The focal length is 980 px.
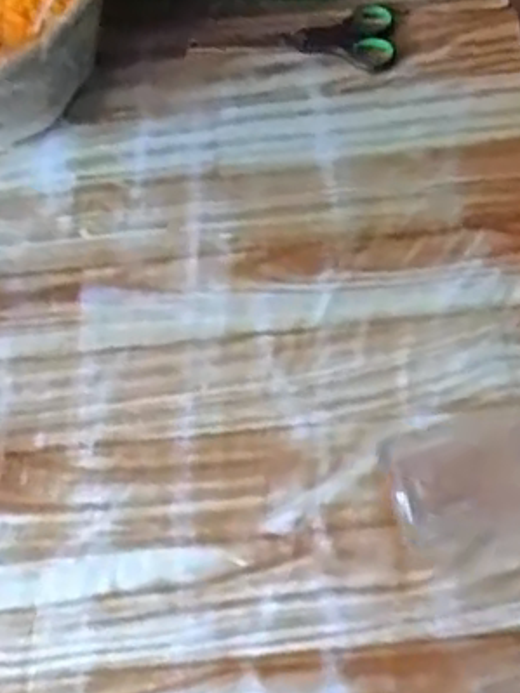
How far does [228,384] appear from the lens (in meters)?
0.644

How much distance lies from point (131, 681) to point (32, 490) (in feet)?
0.429

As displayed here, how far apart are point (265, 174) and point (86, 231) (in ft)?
0.446

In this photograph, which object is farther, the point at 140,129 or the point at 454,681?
the point at 140,129

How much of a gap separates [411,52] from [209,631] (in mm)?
448

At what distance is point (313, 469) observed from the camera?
2.015 ft

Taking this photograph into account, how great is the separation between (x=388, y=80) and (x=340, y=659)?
0.420m

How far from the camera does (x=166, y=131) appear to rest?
2.396ft

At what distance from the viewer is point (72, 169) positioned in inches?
28.89

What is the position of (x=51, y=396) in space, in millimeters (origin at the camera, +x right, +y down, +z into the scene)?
(-135, 32, 652)

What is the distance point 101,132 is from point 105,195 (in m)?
0.061

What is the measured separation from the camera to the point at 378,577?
0.582 meters

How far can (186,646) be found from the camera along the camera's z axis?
578mm

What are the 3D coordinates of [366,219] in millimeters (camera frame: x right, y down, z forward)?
(75, -90, 684)

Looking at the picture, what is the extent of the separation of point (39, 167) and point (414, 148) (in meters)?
0.283

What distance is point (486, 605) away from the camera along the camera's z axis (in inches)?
22.34

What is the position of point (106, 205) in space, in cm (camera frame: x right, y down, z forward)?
(-11.2, -10.3, 71.4)

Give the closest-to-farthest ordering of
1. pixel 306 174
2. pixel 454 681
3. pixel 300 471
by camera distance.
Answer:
pixel 454 681 → pixel 300 471 → pixel 306 174

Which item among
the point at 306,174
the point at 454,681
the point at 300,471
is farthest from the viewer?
the point at 306,174

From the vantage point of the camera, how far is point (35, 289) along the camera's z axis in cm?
68.9

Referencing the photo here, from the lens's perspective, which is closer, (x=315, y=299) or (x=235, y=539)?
(x=235, y=539)

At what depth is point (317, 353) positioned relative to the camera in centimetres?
64.7
